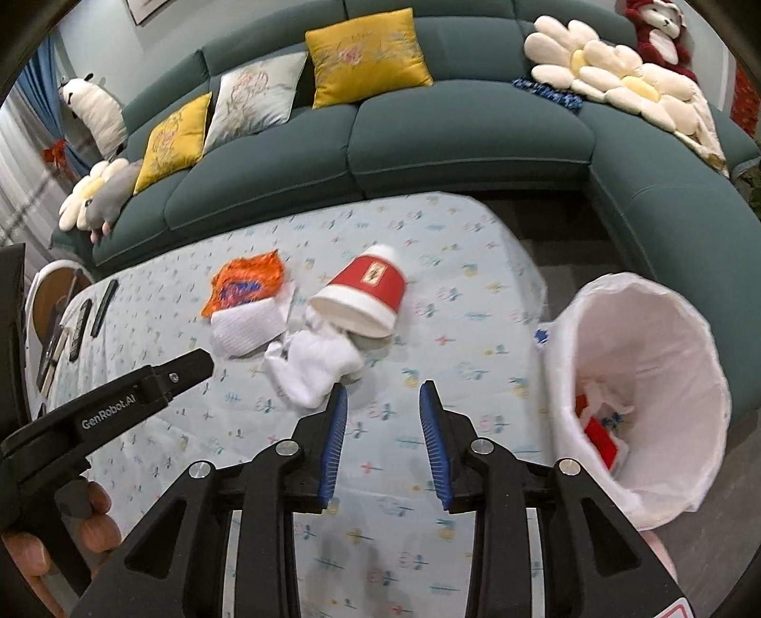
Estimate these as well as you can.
Query: Is the x-value of the tipped red paper cup larger than that of the orange wrapper in the image?
a) no
b) yes
Result: b)
Query: If the orange wrapper were knocked directly away from the tipped red paper cup, would it slide toward the right or left edge of the picture?
a) right
b) left
Result: b)
